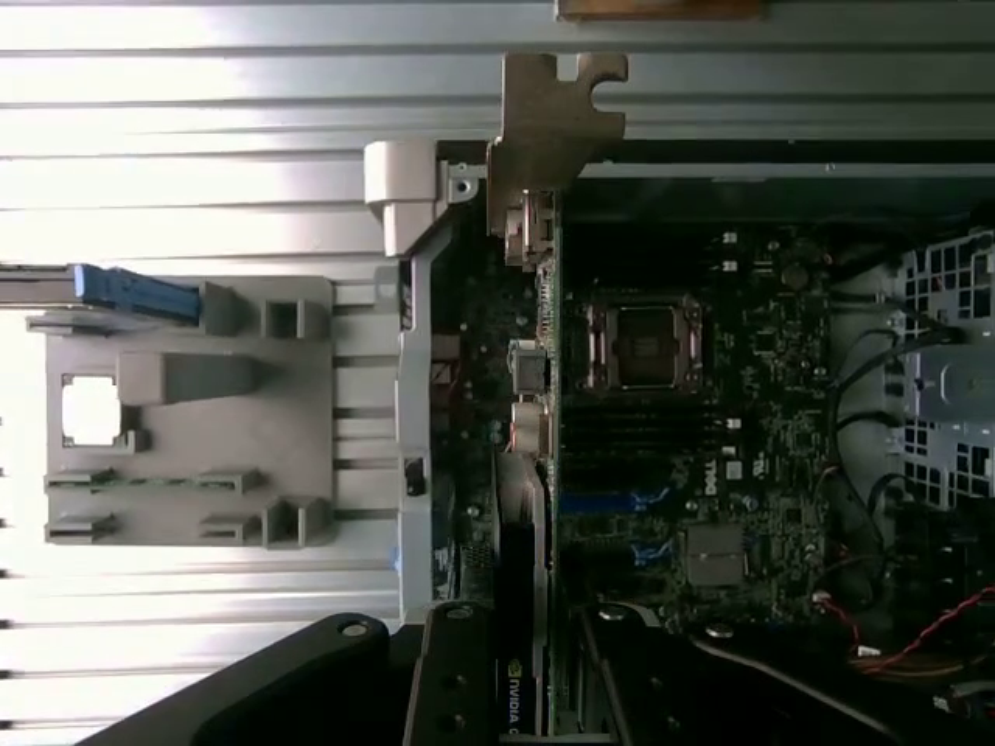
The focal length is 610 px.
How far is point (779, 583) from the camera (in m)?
0.465
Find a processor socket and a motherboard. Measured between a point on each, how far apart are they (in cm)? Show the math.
Processor socket: pixel (647, 338), depth ~ 45.5 cm
Motherboard: pixel (689, 505), depth ~ 45.9 cm
Difference in the image plane ~ 13.0 cm
Depth difference = 45.9 - 45.5 = 0.4 cm
Total distance = sqrt(difference in the image plane**2 + depth difference**2) = sqrt(13.0**2 + 0.4**2) = 13.0 cm
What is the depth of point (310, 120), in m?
0.465
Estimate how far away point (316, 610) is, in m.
0.472
